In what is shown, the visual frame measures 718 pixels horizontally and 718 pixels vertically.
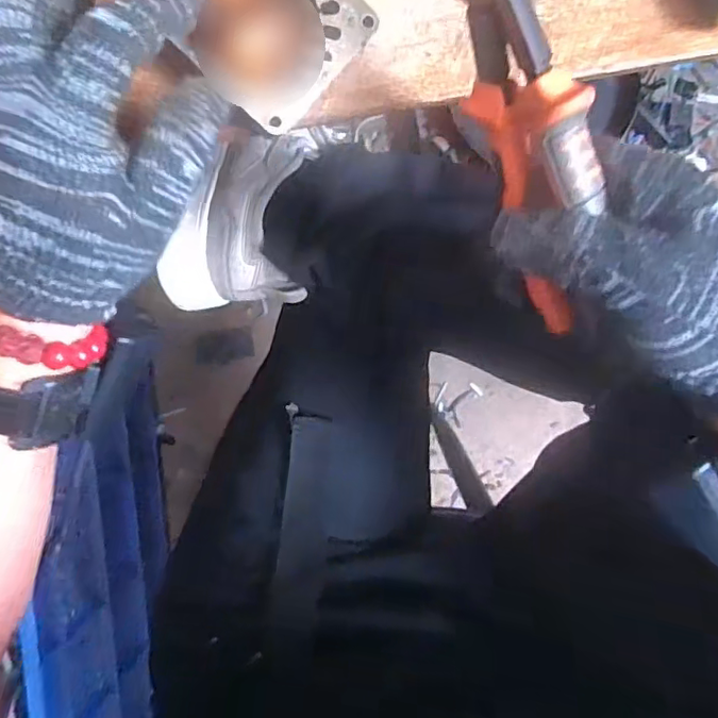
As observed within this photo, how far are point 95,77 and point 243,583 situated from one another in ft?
1.06

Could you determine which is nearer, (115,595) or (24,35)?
(24,35)

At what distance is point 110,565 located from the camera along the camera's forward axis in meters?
0.77

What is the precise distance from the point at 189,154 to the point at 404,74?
13.2 centimetres

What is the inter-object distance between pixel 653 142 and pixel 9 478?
110.7cm

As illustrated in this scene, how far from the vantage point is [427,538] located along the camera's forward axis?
1.519 ft

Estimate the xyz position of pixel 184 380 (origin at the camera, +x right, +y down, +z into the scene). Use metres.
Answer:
(-0.285, 0.025, 0.984)

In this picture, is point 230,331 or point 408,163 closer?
point 408,163

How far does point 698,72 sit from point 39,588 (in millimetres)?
1260

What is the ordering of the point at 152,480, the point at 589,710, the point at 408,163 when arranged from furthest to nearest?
the point at 152,480, the point at 408,163, the point at 589,710

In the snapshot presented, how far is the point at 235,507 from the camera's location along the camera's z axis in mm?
442

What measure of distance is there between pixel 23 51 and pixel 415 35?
0.19 meters

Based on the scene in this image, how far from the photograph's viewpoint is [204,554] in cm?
44.7

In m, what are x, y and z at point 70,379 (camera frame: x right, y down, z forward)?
(-0.134, 0.007, 0.279)

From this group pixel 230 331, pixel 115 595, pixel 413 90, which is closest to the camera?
pixel 413 90

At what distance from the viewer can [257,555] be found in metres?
0.42

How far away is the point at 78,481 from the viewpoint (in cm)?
73.0

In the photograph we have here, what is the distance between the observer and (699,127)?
1.03 metres

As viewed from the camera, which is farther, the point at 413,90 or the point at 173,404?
the point at 173,404

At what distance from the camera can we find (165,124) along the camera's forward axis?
22.9cm

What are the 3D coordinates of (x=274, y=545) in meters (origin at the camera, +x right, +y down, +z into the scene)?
(-0.056, 0.115, 0.417)

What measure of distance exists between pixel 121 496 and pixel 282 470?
1.602 ft

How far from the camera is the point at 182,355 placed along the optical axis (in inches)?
38.22
